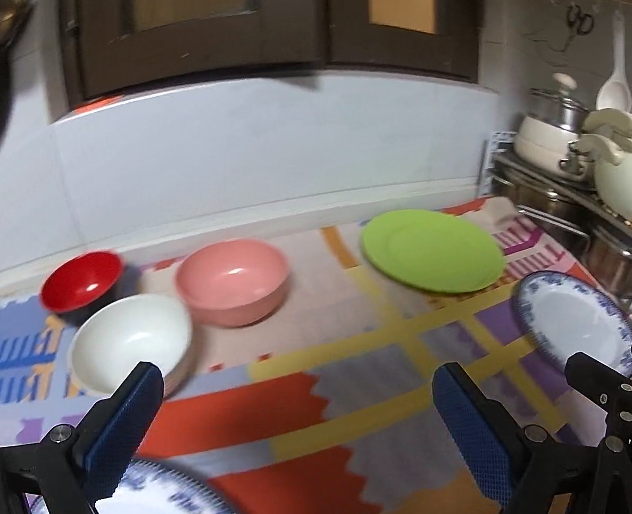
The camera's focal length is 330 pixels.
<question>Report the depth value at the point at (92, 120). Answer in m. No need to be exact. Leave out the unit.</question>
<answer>0.31</answer>
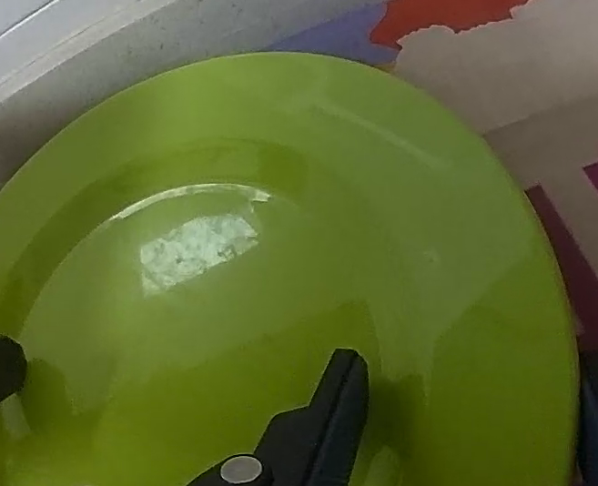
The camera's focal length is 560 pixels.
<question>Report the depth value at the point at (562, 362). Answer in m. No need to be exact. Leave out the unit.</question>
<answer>0.10</answer>
